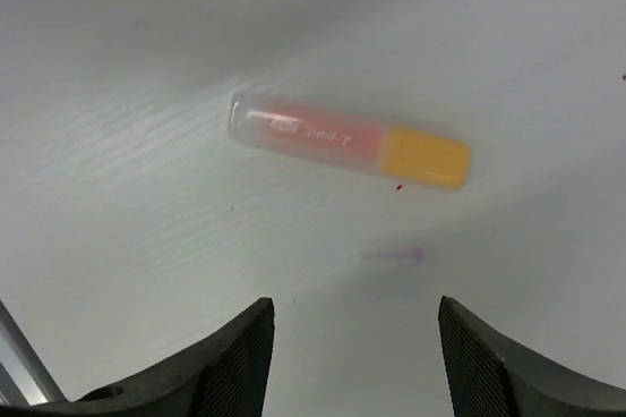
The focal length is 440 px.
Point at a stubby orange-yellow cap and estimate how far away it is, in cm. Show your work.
Location: (425, 158)
Endpoints: (387, 148), (467, 168)
Size in pixels = √((467 − 387)² + (168 − 148)²) = 82 px
Physical size ≈ 4.1 cm
Depth = focal length × physical size / size in pixels = 440 × 4.1 / 82 = 22.0 cm
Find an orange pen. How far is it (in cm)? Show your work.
Location: (317, 133)
Endpoints: (229, 114), (469, 168)
Size in pixels = √((469 − 229)² + (168 − 114)²) = 246 px
Physical size ≈ 11.9 cm
Depth = focal length × physical size / size in pixels = 440 × 11.9 / 246 = 21.3 cm
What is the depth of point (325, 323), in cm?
24.0
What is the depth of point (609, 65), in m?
0.24
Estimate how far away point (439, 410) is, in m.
0.26
